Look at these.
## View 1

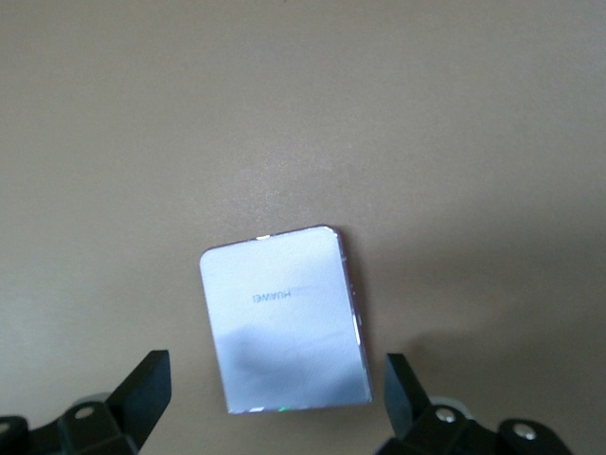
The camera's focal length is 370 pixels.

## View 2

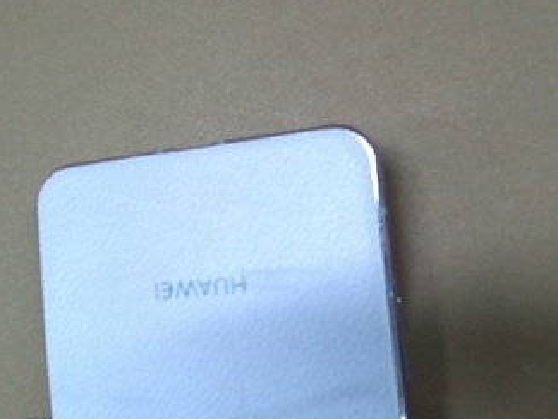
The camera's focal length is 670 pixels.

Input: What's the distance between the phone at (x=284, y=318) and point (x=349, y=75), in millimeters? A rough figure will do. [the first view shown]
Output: 127
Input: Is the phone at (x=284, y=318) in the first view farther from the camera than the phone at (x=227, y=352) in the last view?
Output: yep
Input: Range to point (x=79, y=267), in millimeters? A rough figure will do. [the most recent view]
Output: 142
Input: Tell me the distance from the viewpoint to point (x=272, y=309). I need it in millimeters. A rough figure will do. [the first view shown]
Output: 179
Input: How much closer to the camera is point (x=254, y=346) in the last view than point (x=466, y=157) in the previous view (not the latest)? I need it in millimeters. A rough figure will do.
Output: 44
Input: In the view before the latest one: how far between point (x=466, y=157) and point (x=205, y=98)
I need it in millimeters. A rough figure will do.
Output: 143
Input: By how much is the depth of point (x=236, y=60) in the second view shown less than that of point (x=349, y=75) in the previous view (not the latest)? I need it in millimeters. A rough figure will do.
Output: 32
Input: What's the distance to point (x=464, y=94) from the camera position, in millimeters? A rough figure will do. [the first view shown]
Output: 175
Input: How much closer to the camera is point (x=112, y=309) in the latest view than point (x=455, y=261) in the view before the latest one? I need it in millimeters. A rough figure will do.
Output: 37
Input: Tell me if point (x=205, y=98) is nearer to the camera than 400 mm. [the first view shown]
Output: yep
